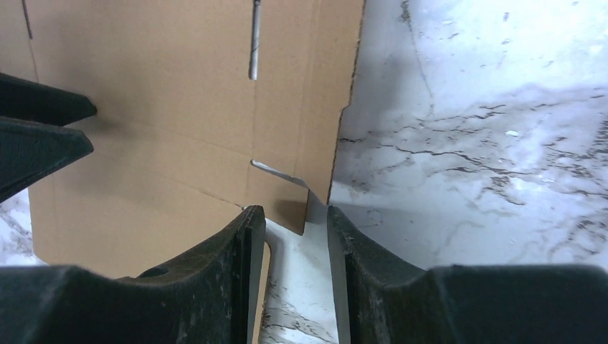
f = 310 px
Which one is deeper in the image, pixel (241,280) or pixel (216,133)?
pixel (216,133)
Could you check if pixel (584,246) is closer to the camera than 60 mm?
no
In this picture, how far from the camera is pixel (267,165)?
161 mm
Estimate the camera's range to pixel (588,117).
100 mm
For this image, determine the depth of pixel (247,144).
163 mm
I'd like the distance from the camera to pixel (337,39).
126 mm
